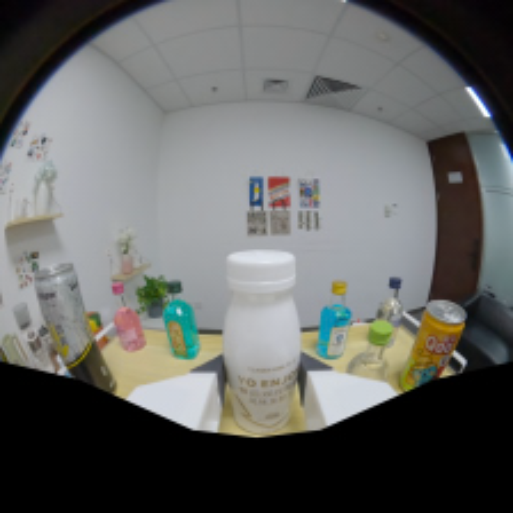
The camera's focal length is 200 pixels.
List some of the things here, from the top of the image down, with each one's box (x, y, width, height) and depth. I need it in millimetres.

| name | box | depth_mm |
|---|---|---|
| green potted plant | [135, 275, 32, 43] | 1256 |
| clear bottle dark cap | [389, 277, 14, 12] | 211 |
| blue glass bottle | [163, 279, 36, 81] | 214 |
| pink glass bottle | [112, 282, 35, 71] | 219 |
| blue glass bottle | [316, 282, 37, 78] | 211 |
| clear bottle green cap | [369, 321, 25, 25] | 111 |

